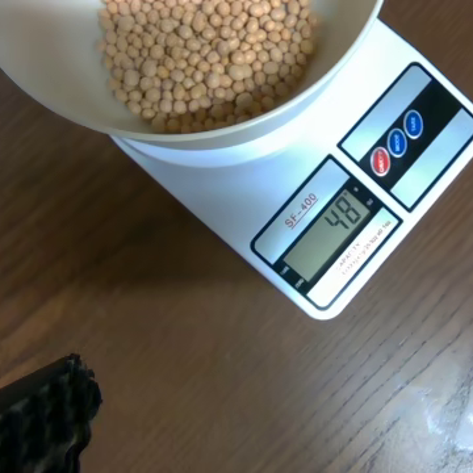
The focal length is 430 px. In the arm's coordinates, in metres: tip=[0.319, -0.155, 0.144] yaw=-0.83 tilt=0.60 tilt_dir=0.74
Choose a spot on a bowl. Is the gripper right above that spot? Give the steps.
Bowl: at (309, 92)
Going straight down, the gripper lands at: (297, 332)
Gap right in the picture ≈ 0.004 m
Gap up in the picture ≈ 0.094 m
Picture right, in the arm's axes = (cos(yaw), sin(yaw)) = (cos(-0.83), sin(-0.83)) = (0.675, -0.738)
Picture up, in the arm's axes = (-sin(yaw), cos(yaw)) = (0.738, 0.675)
Move = gap right × picture right + gap up × picture up = 0.004 × (0.675, -0.738) + 0.094 × (0.738, 0.675) = (0.072, 0.060) m
Goal = tip + move = (0.319, -0.155) + (0.072, 0.060) = (0.391, -0.095) m
Length of the move = √(0.072² + 0.060²) = 0.094 m
Lined up (within 0.02 m)? 0.094 ≥ 0.02, so no
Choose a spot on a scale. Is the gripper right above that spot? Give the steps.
Scale: at (322, 250)
Going straight down, the gripper lands at: (297, 332)
Gap right in the picture ≈ 0.014 m
Gap up in the picture ≈ 0.046 m
Picture right, in the arm's axes = (cos(yaw), sin(yaw)) = (cos(-0.83), sin(-0.83)) = (0.675, -0.738)
Picture up, in the arm's axes = (-sin(yaw), cos(yaw)) = (0.738, 0.675)
Move = gap right × picture right + gap up × picture up = 0.014 × (0.675, -0.738) + 0.046 × (0.738, 0.675) = (0.043, 0.021) m
Goal = tip + move = (0.319, -0.155) + (0.043, 0.021) = (0.362, -0.134) m
Length of the move = √(0.043² + 0.021²) = 0.048 m
Lined up (within 0.02 m)? 0.048 ≥ 0.02, so no
